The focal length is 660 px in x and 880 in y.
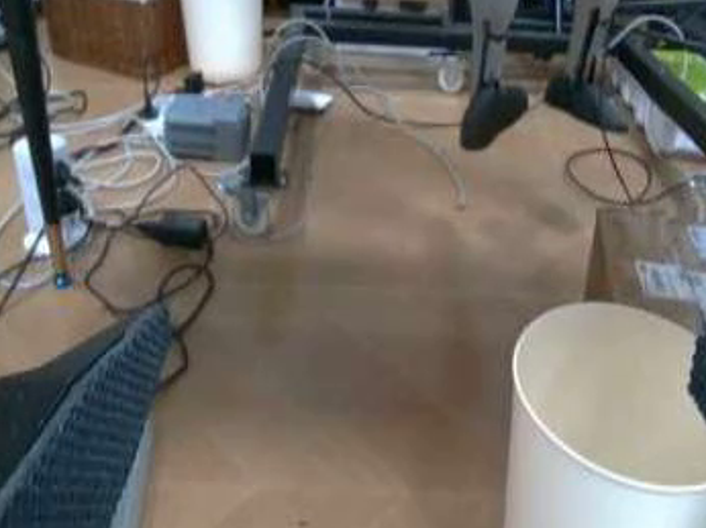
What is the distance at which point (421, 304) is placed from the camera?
3.858 feet

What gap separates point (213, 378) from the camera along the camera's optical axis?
1024 mm

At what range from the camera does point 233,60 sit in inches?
75.05

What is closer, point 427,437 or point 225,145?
point 427,437

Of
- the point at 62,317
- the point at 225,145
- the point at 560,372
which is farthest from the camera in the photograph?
the point at 225,145

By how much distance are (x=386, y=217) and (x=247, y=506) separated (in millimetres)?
672

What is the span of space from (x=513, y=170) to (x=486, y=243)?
1.013 feet

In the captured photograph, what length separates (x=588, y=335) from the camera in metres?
0.699

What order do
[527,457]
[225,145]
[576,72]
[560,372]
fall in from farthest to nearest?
[225,145]
[576,72]
[560,372]
[527,457]

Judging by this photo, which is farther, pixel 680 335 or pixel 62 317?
pixel 62 317

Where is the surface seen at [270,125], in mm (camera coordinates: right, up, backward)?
(-159, 202, -1327)

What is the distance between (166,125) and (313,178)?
1.147 feet

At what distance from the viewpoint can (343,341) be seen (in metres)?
1.099

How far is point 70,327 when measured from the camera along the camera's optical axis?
1.107 meters

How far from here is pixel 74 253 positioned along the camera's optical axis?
1271 mm

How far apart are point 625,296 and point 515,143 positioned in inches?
35.94

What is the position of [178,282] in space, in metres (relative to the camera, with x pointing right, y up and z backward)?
(-0.314, -0.026, -1.217)

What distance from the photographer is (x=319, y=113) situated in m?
1.807

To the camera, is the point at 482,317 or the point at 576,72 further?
the point at 576,72

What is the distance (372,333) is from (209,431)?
0.305 metres

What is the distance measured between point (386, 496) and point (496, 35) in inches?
52.90

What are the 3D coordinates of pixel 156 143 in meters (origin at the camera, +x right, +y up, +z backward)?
(-0.462, 0.211, -1.605)

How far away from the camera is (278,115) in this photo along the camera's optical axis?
1358mm
